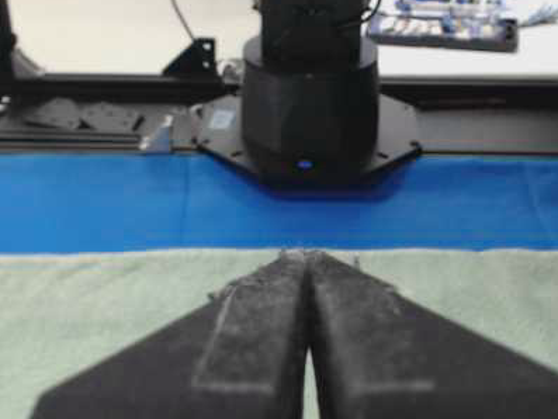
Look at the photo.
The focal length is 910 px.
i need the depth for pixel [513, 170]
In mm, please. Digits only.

694

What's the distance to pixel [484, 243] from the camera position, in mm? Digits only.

607

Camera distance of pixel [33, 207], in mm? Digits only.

644

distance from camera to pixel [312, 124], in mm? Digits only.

655

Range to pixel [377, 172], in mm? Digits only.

669

